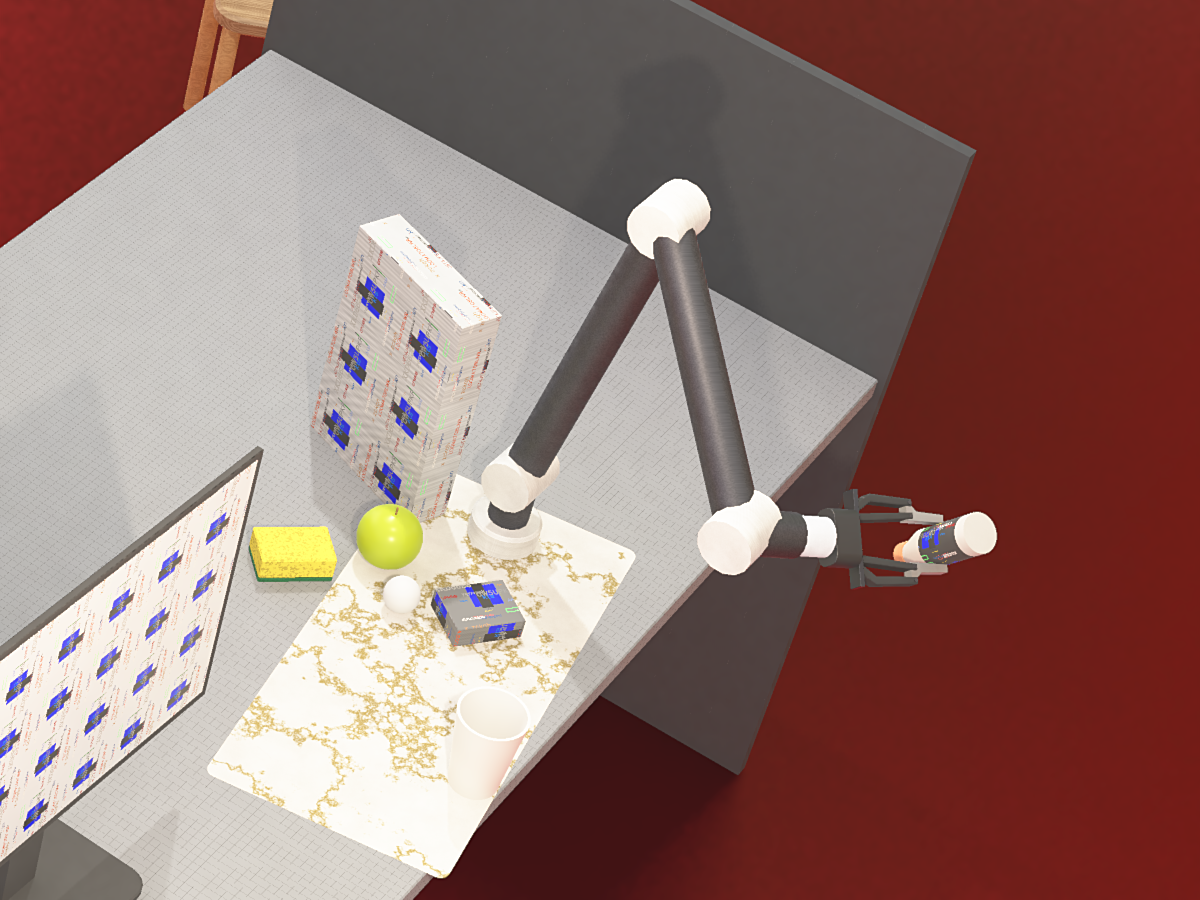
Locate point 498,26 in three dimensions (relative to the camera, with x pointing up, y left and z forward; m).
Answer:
(0.544, 0.130, 4.903)

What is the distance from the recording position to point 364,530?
4.356 meters

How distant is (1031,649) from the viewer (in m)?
5.691

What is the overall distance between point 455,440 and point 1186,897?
5.012 ft

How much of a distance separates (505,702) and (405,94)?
1174 mm

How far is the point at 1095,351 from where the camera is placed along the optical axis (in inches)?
247.87

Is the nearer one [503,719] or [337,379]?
[503,719]

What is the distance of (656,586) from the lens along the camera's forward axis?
4.482 m

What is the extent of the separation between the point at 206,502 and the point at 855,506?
73.8cm

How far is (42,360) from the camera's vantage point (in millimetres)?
4524

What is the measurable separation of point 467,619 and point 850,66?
2661mm

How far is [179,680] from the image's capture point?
3.938 m

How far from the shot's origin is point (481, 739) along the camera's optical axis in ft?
13.365

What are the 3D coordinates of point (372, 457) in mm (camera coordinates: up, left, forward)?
(-9, 266, 4467)

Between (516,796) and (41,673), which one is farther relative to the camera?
(516,796)

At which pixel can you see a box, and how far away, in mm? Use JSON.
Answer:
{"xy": [404, 368], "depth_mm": 4367}

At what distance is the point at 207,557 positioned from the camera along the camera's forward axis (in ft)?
12.548
